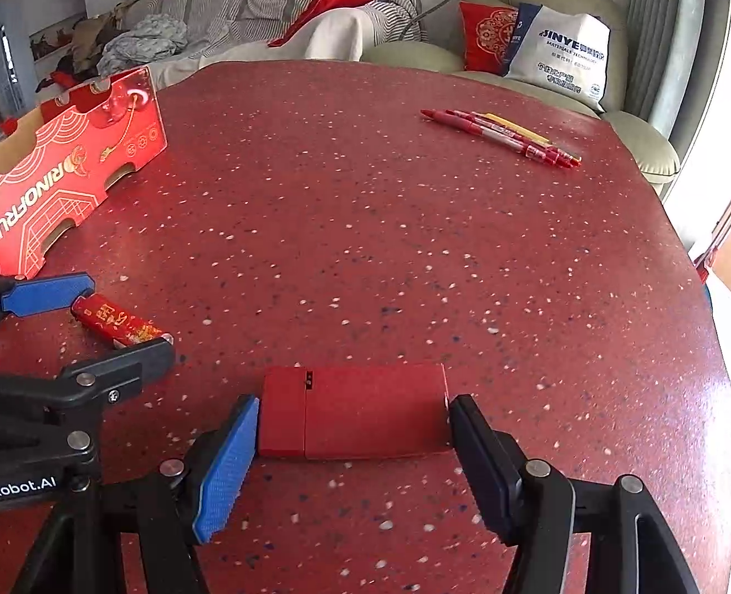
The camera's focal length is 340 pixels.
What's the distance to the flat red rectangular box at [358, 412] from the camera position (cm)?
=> 11.1
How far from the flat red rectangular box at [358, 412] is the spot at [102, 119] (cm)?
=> 28.1
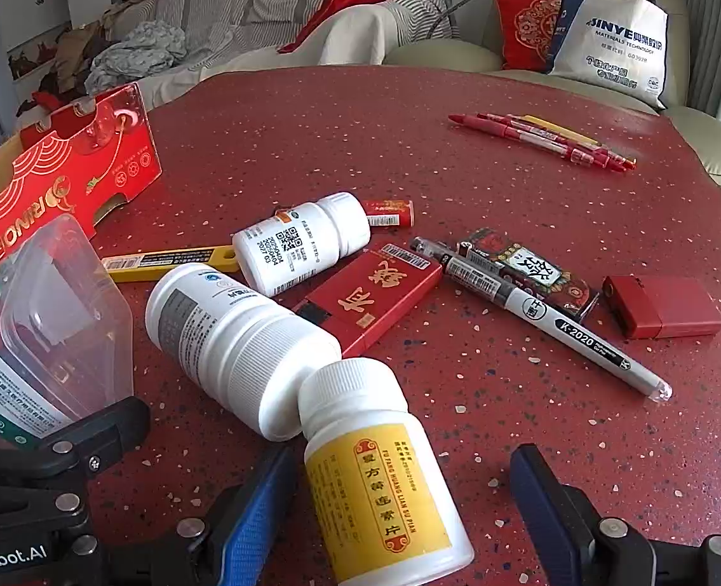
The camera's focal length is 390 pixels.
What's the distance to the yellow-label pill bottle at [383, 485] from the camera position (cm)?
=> 8.0
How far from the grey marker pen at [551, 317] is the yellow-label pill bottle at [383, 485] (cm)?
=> 10.1
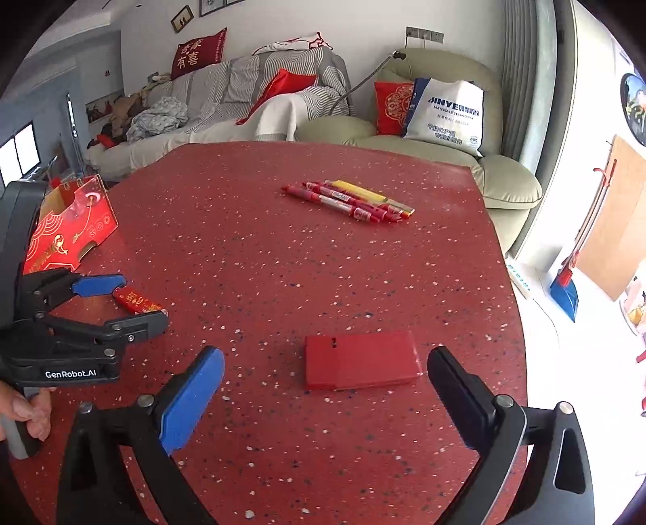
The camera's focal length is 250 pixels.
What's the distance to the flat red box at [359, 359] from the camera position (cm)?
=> 13.9
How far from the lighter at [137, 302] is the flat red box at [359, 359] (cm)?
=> 18.1
